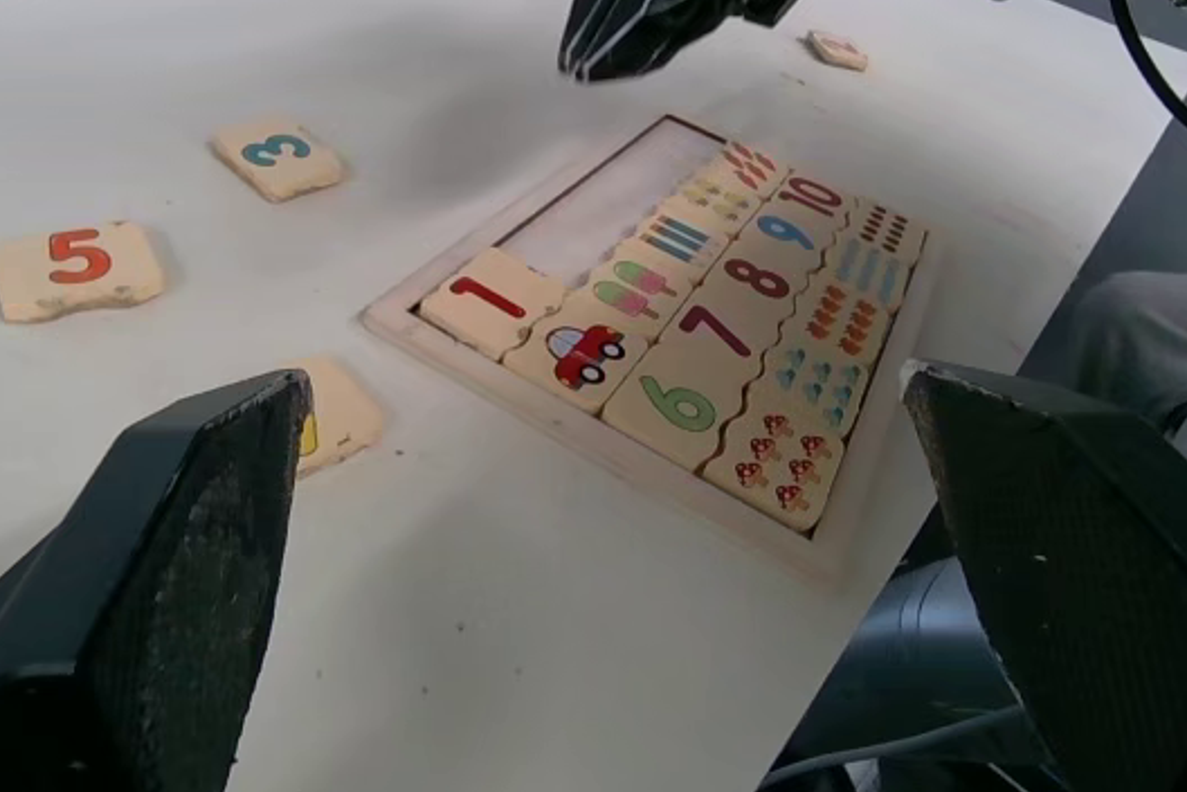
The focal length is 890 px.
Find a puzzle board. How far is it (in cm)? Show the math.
Position in the image: (698, 313)
Opposite edges: (505, 212), (890, 413)
Size in pixels = √((890 − 505)² + (413 − 212)²) = 434 px
True size ≈ 12.9 cm
Depth = focal length × true size ÷ size in pixels = 890 × 12.9 ÷ 434 = 26.5 cm
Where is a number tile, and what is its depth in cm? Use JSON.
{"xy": [48, 275], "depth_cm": 21.3}
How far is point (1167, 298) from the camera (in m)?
0.998
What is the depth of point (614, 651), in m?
0.172
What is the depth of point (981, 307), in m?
0.311
